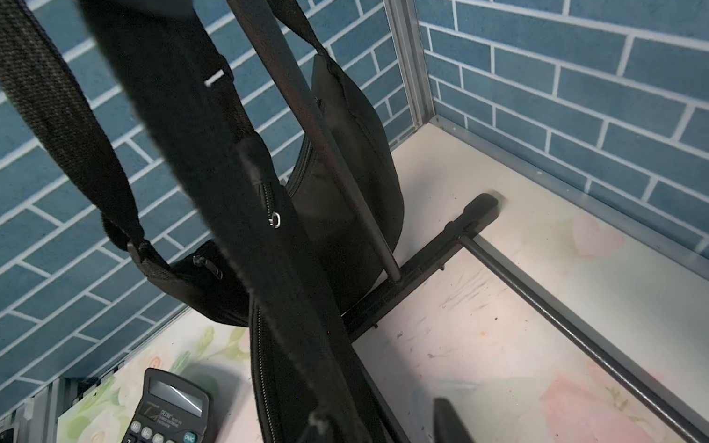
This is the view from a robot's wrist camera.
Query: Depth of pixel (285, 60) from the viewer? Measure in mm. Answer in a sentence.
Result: From where the picture was taken, pixel (285, 60) is about 186 mm away.
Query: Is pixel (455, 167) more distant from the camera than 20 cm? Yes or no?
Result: Yes
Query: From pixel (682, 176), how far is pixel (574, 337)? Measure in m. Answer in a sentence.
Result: Pixel (682, 176) and pixel (574, 337) are 0.173 m apart.
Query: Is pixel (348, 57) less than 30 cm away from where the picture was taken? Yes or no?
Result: No
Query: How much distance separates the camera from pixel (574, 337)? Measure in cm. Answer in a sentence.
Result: Along the camera's viewing axis, pixel (574, 337) is 28.3 cm out.
